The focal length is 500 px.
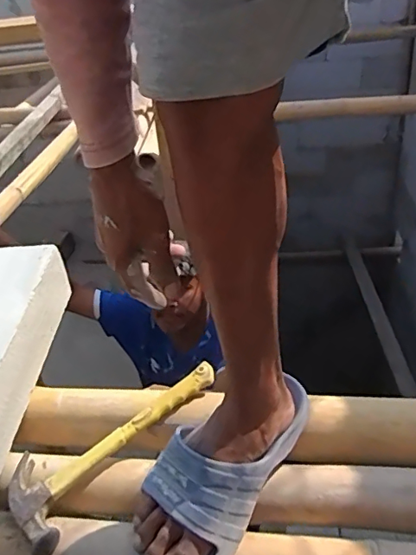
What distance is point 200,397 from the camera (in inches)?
26.00

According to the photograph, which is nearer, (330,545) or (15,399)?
(330,545)

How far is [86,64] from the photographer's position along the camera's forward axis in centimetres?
34.3

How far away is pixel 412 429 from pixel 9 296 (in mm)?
546

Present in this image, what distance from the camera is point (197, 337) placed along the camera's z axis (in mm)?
1333

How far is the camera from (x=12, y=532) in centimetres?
54.5

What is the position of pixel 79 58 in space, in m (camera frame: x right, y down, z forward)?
(-0.092, -0.156, 0.338)

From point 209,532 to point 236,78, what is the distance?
0.42m

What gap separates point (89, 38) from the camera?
0.34 m

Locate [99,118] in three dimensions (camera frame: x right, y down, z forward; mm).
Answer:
(-82, -120, 363)

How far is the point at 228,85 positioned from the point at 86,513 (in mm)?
499

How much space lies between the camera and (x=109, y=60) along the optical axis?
353 millimetres

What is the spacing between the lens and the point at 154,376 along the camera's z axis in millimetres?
1391

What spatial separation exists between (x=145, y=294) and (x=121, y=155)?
5.64 inches

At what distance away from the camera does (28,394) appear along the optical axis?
2.210 feet

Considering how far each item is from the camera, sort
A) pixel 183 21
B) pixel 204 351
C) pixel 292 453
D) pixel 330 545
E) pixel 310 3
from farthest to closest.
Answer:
pixel 204 351
pixel 292 453
pixel 330 545
pixel 310 3
pixel 183 21

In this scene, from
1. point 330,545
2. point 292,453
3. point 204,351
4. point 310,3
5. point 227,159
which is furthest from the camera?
point 204,351

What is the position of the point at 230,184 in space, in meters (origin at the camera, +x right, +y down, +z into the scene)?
(0.017, -0.071, 0.377)

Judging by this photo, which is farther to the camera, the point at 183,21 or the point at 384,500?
the point at 384,500

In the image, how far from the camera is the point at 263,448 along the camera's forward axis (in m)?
0.56

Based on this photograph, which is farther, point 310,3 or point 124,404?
point 124,404

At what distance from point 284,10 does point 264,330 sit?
29.7 cm

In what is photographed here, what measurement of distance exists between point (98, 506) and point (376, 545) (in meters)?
0.30
